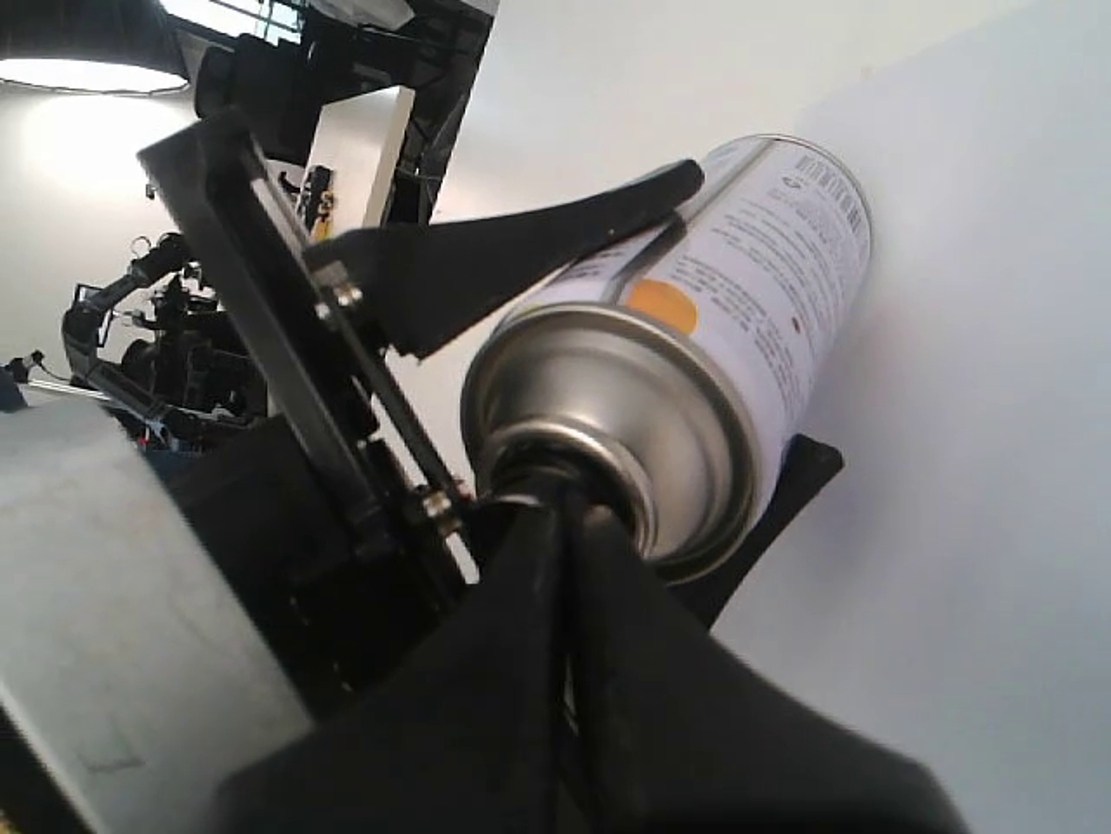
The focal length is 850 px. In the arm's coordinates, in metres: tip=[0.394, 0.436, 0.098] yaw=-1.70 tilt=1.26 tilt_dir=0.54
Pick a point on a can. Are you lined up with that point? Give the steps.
Can: pixel (665, 357)
Spot straight below the gripper: (1060, 687)
Gap right in the image ≈ 0.012 m (measured in the arm's xy plane; from this camera angle, the point appears left of the landing spot)
Gap up in the image ≈ 0.040 m
Image right, in the arm's axes = (cos(yaw), sin(yaw)) = (cos(-1.70), sin(-1.70)) = (-0.129, -0.992)
Image up, in the arm's axes = (-sin(yaw), cos(yaw)) = (0.992, -0.129)
Move = gap right * image right + gap up * image up = 0.012 * (-0.129, -0.992) + 0.040 * (0.992, -0.129) = (0.038, -0.017) m
Goal = tip + move = (0.394, 0.436) + (0.038, -0.017) = (0.432, 0.419) m
Length of the move = sqrt(0.038^2 + (-0.017)^2) = 0.042 m
Lined up (within 0.02 m)? 0.042 >= 0.02, so no
